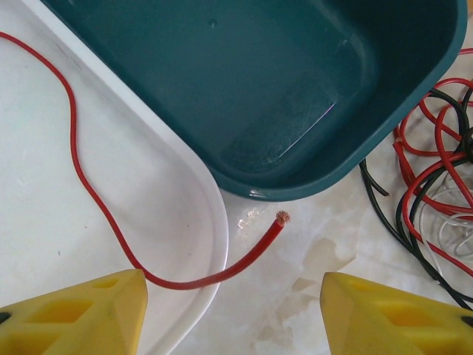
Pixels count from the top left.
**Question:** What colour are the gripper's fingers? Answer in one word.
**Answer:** Yellow

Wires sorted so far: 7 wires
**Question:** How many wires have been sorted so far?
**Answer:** 7 wires

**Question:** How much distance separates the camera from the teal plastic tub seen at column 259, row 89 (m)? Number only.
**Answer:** 0.194

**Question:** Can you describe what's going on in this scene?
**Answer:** A gripper with two yellow fingers is reaching over a pale surface where a white container and a dark teal container sit side by side. A red wire with a bare copper end runs across the white container and over its rim, passing near the left finger. More wires lie in a tangle off to the right.

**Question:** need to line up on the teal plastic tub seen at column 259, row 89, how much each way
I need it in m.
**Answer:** right by 0.017 and up by 0.041

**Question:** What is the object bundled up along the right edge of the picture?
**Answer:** It is a tangle of loose wires or cables.

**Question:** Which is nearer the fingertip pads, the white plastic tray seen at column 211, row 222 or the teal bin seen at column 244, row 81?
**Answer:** white plastic tray

